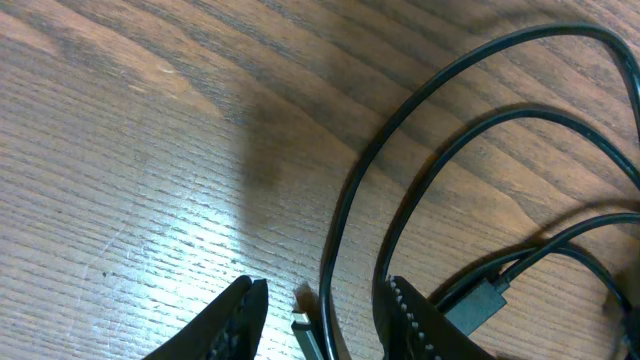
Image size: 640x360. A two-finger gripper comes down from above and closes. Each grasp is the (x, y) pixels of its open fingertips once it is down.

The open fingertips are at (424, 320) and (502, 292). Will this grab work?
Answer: No

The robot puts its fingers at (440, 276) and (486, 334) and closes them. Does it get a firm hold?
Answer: Yes

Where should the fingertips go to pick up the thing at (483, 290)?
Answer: [[458, 262], [501, 321]]

